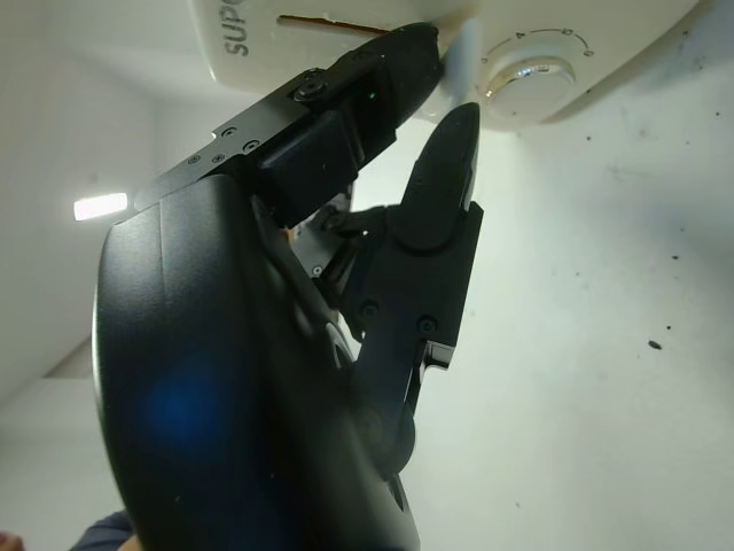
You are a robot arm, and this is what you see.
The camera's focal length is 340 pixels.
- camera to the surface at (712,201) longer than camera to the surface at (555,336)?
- no
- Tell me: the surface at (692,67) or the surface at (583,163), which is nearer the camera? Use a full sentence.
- Of the surface at (692,67) and the surface at (583,163), the one in front from the camera's view is the surface at (692,67).
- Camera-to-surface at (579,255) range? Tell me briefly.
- The surface at (579,255) is at a depth of 13.3 cm.
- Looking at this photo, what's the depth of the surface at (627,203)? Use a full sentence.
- The range from the camera to the surface at (627,203) is 11.5 cm.
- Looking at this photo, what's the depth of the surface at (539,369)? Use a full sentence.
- In camera coordinates, the surface at (539,369) has a depth of 15.4 cm.
